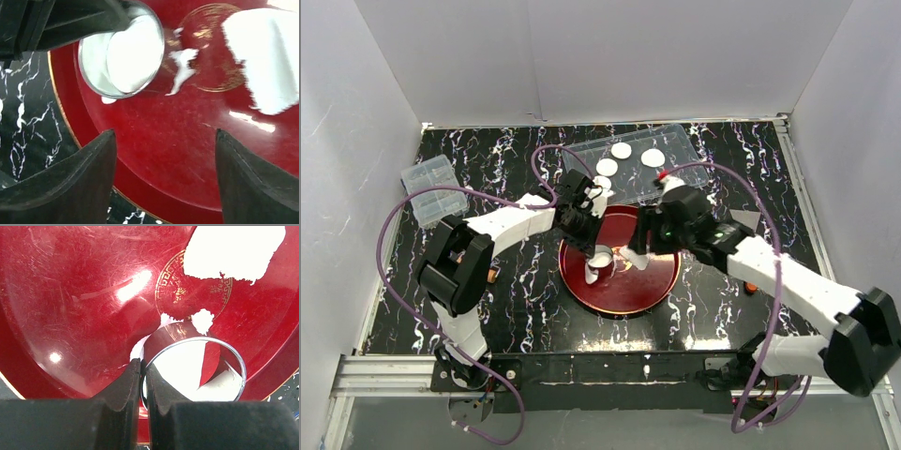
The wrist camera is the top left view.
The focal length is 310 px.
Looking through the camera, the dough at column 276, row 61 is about 22.2 cm away.
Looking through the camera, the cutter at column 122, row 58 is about 24.1 cm away.
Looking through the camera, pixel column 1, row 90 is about 36.5 cm away.
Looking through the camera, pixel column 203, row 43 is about 24.7 cm away.
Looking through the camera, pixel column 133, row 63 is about 23.9 cm away.
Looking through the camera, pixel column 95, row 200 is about 11.1 cm away.
